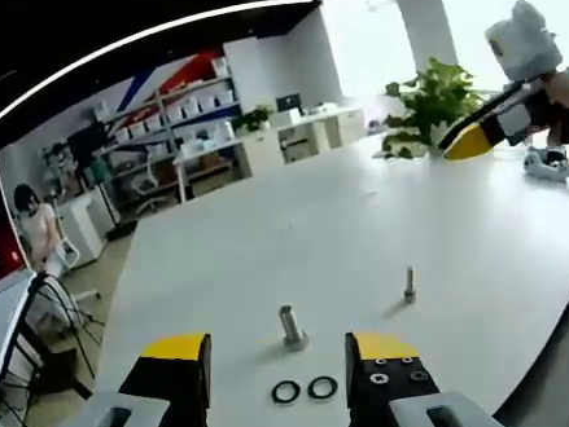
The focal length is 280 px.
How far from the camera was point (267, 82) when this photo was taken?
200.07 inches

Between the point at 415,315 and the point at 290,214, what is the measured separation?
472 mm

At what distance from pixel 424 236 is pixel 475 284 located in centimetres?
16.7

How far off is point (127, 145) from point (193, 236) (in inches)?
194.86

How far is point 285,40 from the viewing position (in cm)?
499.4

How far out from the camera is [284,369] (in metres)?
0.314

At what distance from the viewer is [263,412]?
0.259 metres

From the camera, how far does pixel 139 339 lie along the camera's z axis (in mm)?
412

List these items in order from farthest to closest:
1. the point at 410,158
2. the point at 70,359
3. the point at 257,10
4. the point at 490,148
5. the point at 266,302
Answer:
1. the point at 257,10
2. the point at 70,359
3. the point at 410,158
4. the point at 266,302
5. the point at 490,148

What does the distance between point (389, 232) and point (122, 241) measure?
12.276 ft

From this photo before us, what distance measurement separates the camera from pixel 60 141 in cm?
411.7

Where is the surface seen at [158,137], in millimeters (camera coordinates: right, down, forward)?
(-2423, -1475, 4782)

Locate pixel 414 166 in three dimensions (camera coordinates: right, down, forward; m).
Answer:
(0.443, -0.160, 0.853)

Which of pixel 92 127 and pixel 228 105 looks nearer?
pixel 92 127

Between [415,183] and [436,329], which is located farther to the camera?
[415,183]

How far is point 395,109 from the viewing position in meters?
3.130

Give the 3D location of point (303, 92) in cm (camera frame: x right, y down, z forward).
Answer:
(42.2, -251.8, 532.4)

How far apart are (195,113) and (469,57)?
15.116 feet

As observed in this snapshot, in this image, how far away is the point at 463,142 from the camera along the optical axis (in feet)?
0.713

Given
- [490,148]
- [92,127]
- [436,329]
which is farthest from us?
[92,127]

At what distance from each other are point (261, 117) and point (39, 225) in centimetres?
278.6

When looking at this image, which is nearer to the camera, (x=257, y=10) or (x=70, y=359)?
(x=70, y=359)

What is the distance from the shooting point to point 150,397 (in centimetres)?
5.8
